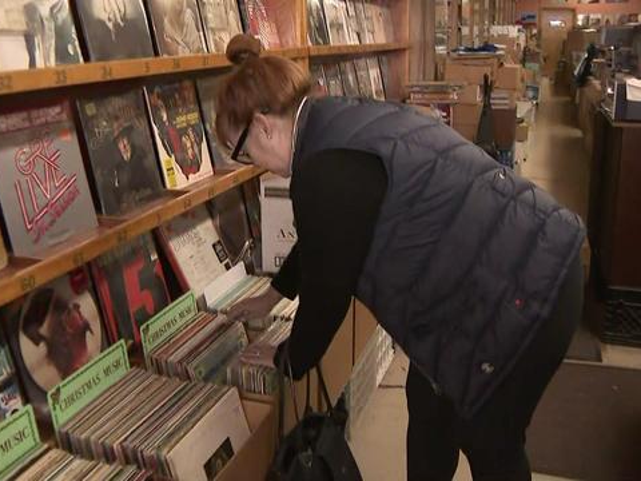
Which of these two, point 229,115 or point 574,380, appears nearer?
point 229,115

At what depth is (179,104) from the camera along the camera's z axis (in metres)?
1.82

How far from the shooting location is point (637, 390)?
8.66ft

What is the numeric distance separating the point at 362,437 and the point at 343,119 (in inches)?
58.6

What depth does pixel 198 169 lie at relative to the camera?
1.85 m

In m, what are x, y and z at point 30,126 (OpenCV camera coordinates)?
(-0.60, -0.24, 1.30)

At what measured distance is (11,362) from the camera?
1.32m

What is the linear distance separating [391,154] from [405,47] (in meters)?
3.05

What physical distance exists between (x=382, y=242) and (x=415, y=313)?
0.57ft

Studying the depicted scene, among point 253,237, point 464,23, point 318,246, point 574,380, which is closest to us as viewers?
point 318,246

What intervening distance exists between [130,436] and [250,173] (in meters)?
0.96

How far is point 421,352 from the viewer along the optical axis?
1338mm

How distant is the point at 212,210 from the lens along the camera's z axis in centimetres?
205

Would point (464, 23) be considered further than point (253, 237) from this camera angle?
Yes

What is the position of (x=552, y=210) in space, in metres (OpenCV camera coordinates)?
(0.46, -0.06, 1.34)

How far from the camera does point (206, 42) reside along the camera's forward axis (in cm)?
183

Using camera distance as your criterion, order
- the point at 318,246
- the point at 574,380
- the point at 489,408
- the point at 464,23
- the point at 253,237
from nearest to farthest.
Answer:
1. the point at 318,246
2. the point at 489,408
3. the point at 253,237
4. the point at 574,380
5. the point at 464,23

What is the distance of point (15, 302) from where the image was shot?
1346mm

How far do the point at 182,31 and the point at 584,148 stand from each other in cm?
674

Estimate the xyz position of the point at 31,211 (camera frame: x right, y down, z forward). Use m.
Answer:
(-0.58, -0.06, 1.28)

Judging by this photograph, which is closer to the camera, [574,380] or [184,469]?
[184,469]

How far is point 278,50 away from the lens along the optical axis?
2124 millimetres

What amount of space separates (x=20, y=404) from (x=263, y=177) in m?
1.12
